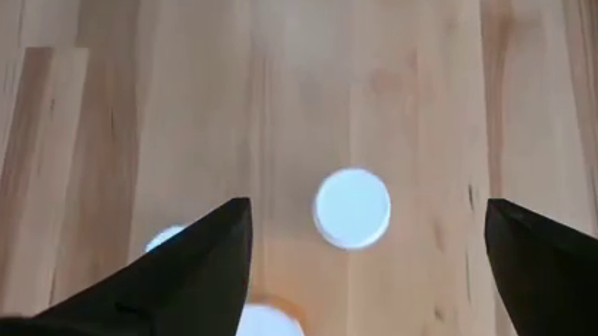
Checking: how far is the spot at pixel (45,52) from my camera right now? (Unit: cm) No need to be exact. 32 cm
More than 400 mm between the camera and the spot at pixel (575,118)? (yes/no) No
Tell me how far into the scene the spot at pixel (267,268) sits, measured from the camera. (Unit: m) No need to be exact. 0.29 m
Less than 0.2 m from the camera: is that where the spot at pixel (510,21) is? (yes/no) No
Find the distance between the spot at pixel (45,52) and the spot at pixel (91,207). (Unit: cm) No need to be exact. 11 cm
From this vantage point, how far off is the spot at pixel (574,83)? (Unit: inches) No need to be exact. 11 in
